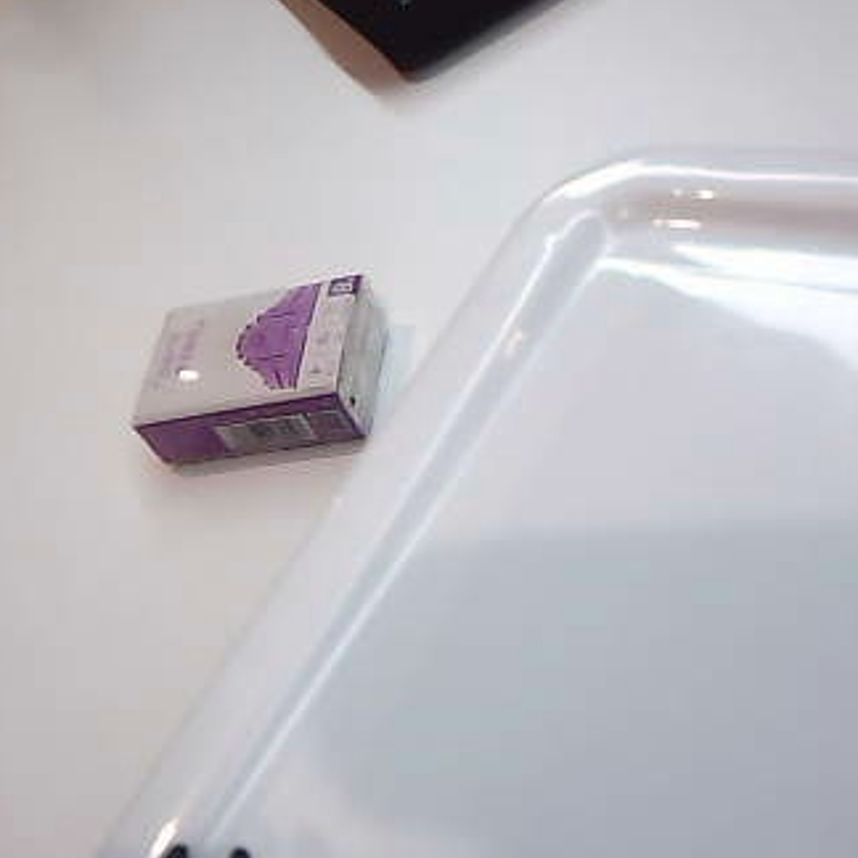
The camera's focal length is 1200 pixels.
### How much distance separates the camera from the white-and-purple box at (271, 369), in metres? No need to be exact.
It's roughly 0.38 metres from the lens.

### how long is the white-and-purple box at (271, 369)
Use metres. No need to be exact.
That's around 0.08 metres.

